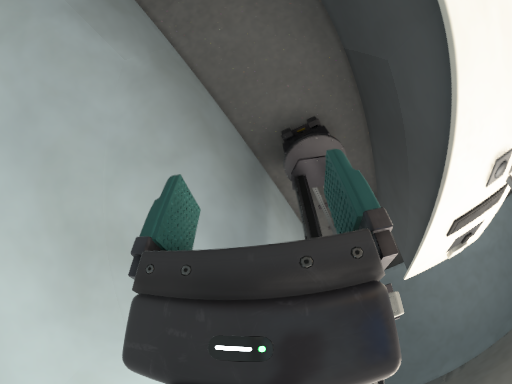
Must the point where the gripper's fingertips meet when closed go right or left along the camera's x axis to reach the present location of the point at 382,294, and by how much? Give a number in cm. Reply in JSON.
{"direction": "right", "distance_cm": 3.9}

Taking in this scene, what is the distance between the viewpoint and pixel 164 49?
77.9 centimetres

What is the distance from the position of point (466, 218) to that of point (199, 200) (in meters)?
1.348

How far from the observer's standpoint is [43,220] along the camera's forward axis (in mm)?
196

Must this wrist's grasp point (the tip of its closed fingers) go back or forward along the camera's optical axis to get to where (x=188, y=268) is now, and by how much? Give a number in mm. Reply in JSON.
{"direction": "back", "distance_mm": 66}

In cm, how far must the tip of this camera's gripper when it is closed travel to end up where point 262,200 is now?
112.3

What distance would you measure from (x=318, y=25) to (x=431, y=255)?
169.9cm

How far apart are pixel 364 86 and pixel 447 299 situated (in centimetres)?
471.4

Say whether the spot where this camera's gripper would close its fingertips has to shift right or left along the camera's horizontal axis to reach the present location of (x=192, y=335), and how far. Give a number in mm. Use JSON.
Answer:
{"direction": "left", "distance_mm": 19}

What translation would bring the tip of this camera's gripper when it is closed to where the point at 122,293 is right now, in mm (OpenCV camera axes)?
(-275, 215, 166)

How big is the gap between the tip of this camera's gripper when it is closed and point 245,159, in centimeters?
114.7

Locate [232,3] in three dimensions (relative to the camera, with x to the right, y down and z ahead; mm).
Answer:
(-131, -1048, 716)

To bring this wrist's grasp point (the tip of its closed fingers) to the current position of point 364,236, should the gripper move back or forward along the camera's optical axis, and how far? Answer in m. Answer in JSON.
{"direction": "back", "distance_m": 0.071}

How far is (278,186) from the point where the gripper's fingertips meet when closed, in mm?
1592

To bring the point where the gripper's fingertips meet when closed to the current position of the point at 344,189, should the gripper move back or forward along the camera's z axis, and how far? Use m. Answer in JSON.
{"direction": "back", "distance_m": 0.042}

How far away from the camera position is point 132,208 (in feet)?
1.343

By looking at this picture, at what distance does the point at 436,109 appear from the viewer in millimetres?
411

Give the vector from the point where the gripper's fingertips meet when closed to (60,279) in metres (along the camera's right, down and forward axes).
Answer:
(-0.341, 0.159, 0.060)

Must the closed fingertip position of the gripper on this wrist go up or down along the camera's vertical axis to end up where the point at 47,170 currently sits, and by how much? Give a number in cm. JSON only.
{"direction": "up", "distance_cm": 3.6}

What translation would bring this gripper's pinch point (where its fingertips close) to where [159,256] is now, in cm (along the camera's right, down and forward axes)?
(-4.0, 3.3, -6.0)
